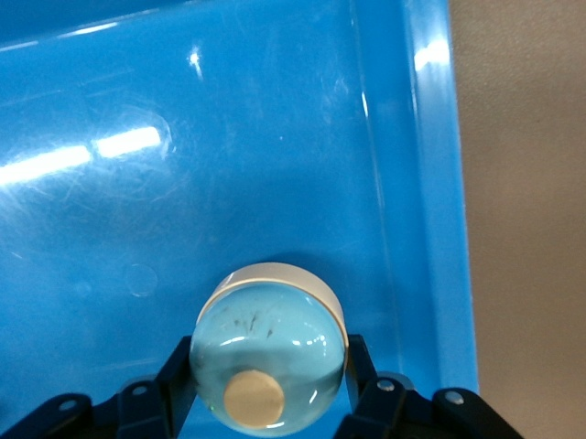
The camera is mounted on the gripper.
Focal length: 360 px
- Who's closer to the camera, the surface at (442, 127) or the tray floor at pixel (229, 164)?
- The surface at (442, 127)
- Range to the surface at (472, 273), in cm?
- Approx. 16.0cm
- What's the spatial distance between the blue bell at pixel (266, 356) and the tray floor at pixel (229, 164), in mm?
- Approx. 79mm
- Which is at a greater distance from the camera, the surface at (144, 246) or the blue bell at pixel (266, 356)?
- The surface at (144, 246)
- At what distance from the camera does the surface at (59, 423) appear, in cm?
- Approx. 9.5cm
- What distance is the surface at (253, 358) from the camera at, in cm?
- Approx. 11.6cm
